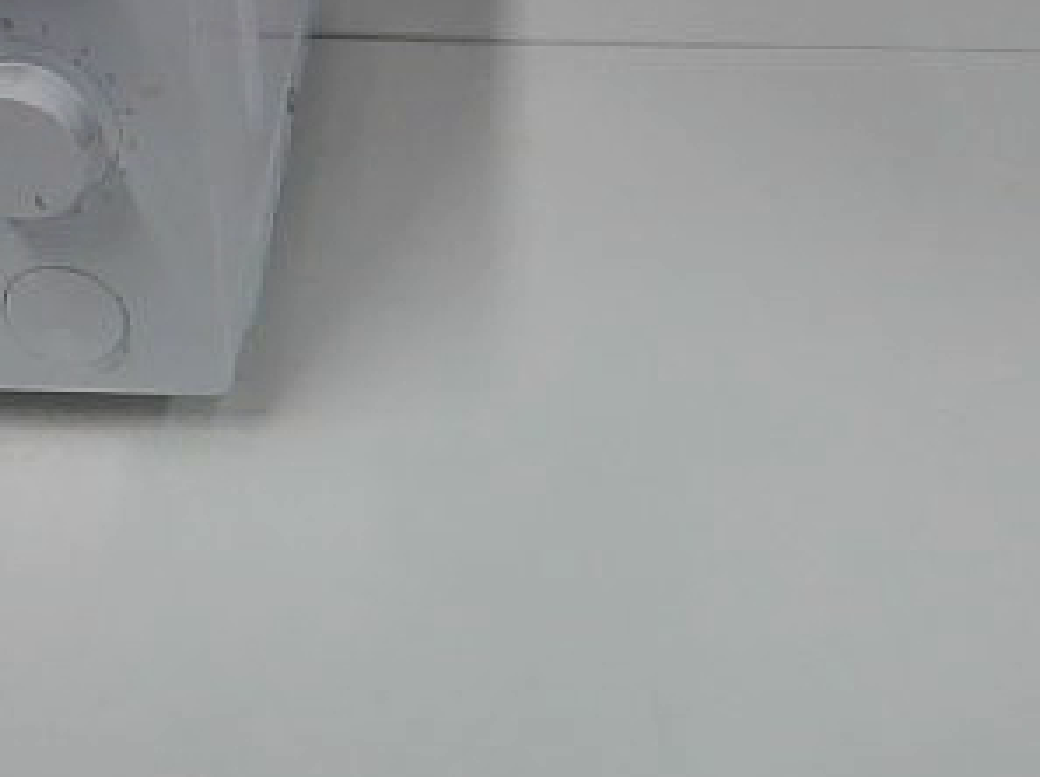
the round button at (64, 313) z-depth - 20 inches
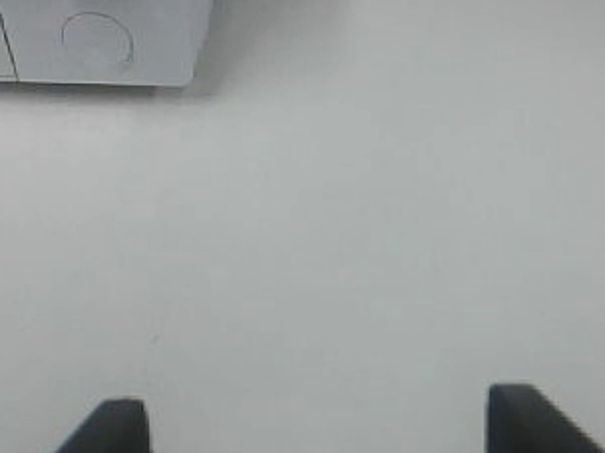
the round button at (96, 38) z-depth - 20 inches
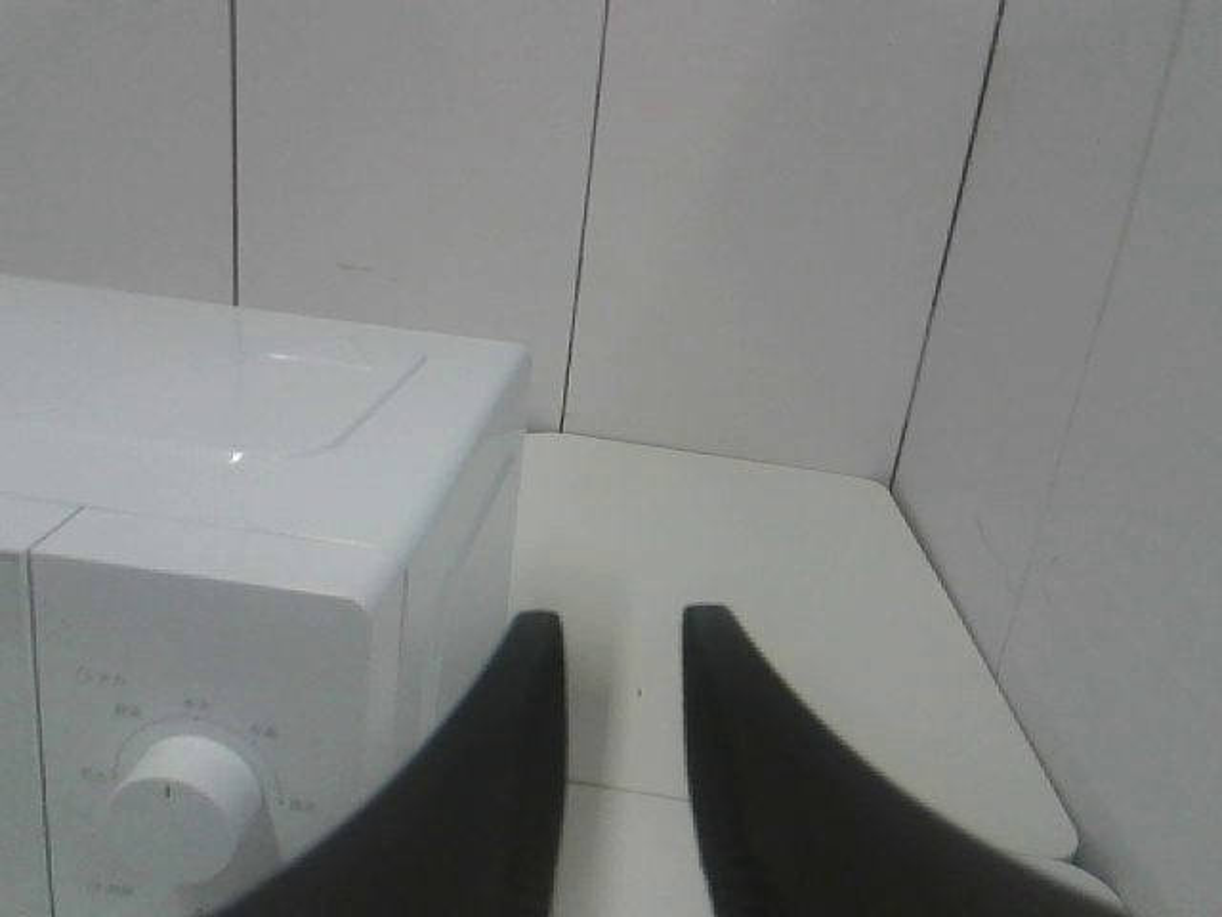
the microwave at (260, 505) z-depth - 11 inches
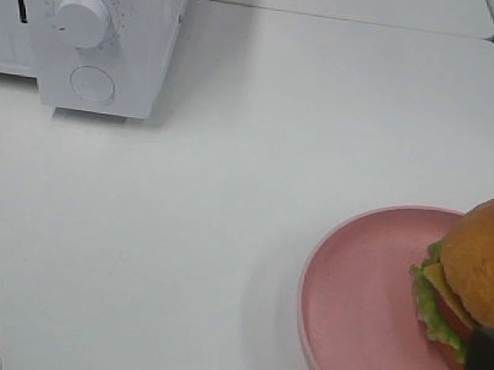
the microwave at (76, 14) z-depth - 17 inches
